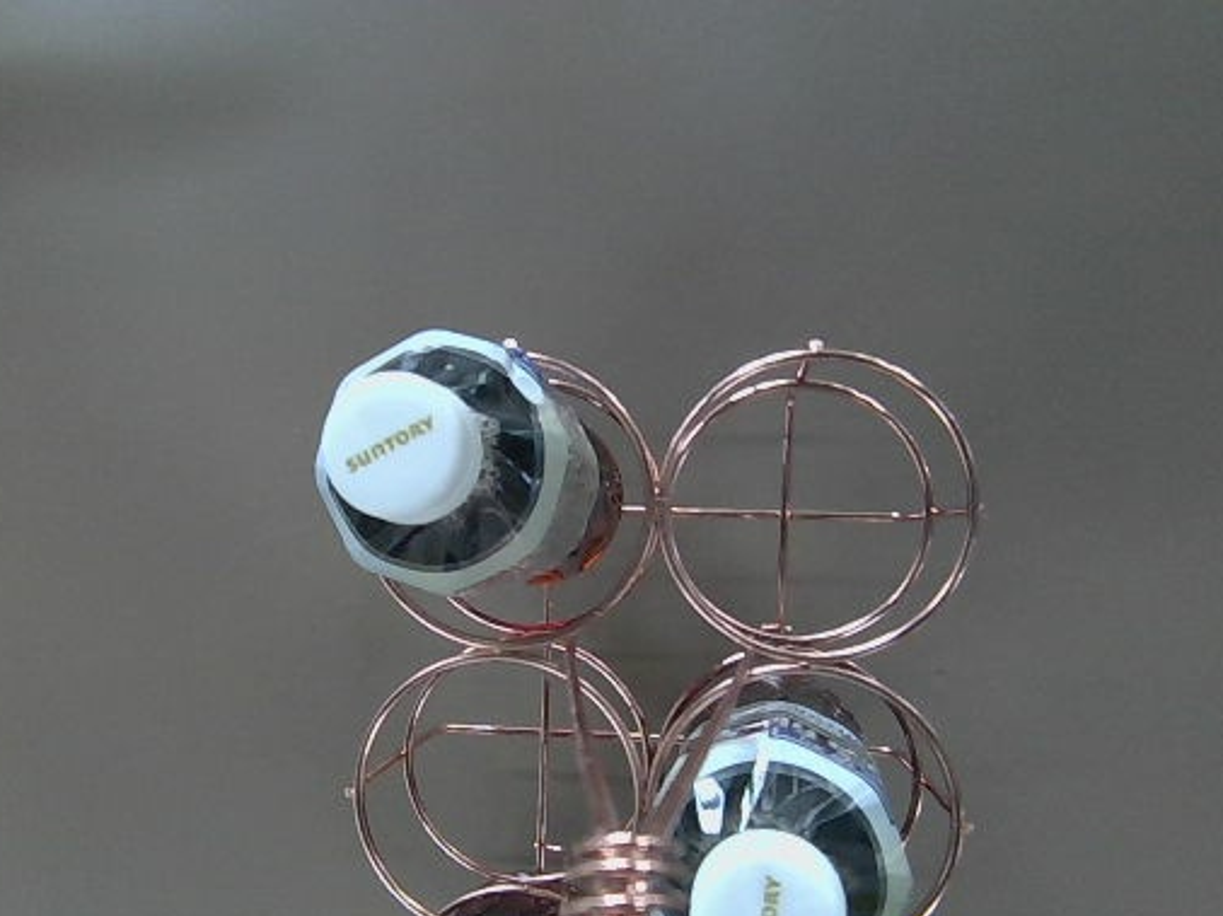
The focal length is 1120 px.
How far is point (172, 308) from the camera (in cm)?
48.1
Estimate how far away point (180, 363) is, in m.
0.48
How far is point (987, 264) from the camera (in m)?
0.44
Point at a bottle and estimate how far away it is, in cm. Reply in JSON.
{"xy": [465, 477], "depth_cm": 26.7}
